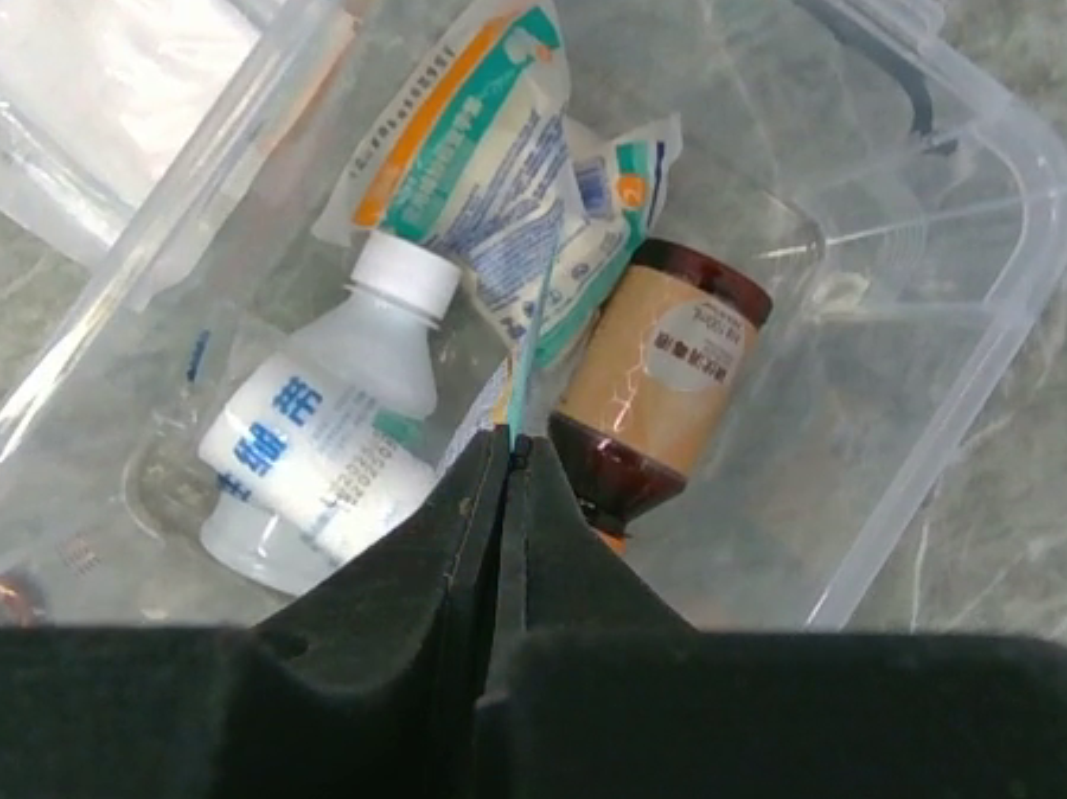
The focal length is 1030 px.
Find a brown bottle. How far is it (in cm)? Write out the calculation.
Location: (681, 323)
Edge pixels: (582, 358), (717, 423)
Size in the image = √((717 - 582)² + (423 - 358)²) = 150 px
True size ≈ 4.2 cm
Depth = focal length · true size / size in the image = 1030 · 4.2 / 150 = 28.8 cm
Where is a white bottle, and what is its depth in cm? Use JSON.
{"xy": [297, 449], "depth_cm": 24.3}
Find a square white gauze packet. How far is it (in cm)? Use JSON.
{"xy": [53, 103], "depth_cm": 29.3}
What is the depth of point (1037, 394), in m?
0.353
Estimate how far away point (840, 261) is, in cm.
34.3
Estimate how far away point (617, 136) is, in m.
0.303
